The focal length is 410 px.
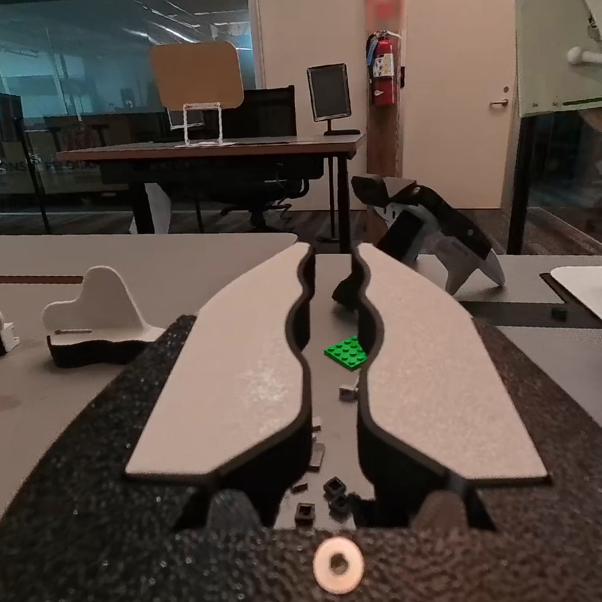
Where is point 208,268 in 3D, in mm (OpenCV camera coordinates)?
(-91, -35, 425)

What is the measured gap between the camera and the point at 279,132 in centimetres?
255.9

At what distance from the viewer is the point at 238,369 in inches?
3.29

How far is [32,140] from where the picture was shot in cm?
425.4

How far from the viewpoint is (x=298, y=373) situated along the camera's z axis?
8.2 centimetres

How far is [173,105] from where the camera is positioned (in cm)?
165.2

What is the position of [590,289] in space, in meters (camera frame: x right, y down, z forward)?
(0.279, -0.012, 0.376)

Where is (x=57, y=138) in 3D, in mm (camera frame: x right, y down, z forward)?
(-2380, -1625, 4215)

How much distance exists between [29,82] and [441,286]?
4.961m

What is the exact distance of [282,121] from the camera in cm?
253.4

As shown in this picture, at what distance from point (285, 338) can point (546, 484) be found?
53mm

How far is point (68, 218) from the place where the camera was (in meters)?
4.131

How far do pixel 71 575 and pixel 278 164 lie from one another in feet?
5.395

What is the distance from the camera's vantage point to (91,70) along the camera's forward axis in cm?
388.0

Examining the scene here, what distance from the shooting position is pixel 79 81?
3.942 metres
